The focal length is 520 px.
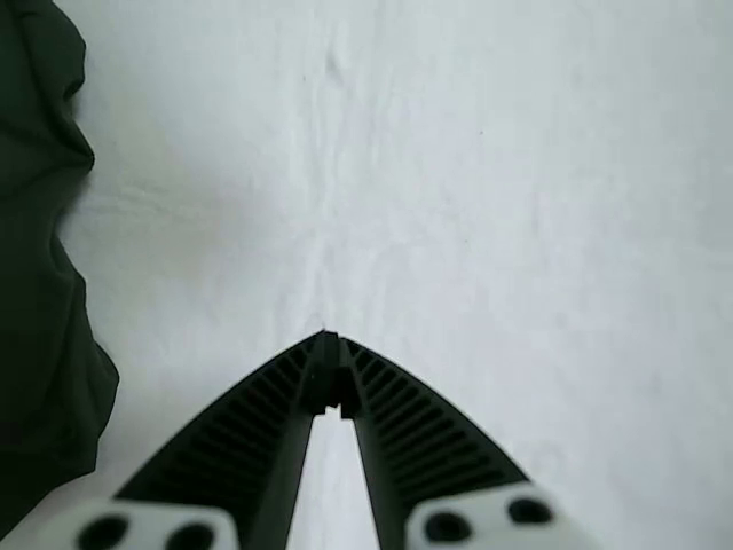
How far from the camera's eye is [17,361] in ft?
0.515

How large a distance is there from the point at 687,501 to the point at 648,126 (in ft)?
0.437

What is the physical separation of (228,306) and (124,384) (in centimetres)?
5.2

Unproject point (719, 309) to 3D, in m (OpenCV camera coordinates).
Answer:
(0.123, 0.012, 0.180)

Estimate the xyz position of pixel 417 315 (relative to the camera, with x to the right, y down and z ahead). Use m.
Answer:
(0.019, 0.015, 0.189)

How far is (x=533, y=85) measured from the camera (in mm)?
181

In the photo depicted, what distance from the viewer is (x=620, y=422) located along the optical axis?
0.185 metres

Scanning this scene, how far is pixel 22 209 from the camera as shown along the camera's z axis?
0.160 m

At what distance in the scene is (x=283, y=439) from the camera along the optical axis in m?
0.095

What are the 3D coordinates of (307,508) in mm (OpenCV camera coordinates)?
(-22, 88, 197)

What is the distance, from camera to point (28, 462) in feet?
0.602

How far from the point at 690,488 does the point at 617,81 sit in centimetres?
14.5

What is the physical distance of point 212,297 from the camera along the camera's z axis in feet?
0.643

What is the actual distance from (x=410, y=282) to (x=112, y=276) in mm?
114

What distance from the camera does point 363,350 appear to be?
0.126 meters

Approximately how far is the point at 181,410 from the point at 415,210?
0.117m

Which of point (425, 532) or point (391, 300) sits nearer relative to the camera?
point (425, 532)

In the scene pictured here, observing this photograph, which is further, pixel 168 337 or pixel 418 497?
pixel 168 337

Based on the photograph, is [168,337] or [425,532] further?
[168,337]

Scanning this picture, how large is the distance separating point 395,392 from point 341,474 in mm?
100

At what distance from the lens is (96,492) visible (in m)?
0.205
